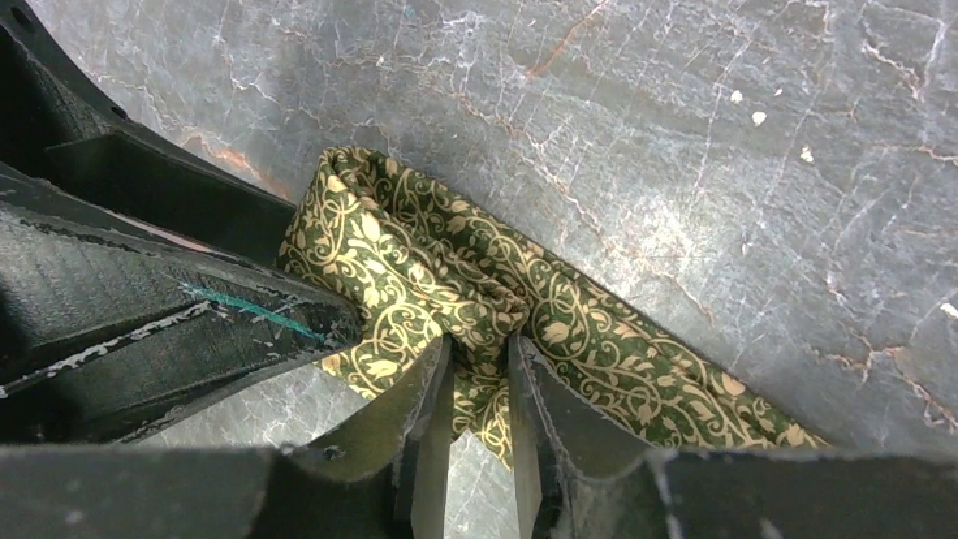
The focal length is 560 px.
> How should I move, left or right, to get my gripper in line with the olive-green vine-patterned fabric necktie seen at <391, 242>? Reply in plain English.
Measured against the claw, the olive-green vine-patterned fabric necktie seen at <391, 242> lies left.
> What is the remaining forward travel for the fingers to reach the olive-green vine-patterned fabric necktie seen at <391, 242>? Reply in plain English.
The approach-axis offset between the TCP and the olive-green vine-patterned fabric necktie seen at <391, 242> is 1.6 cm.
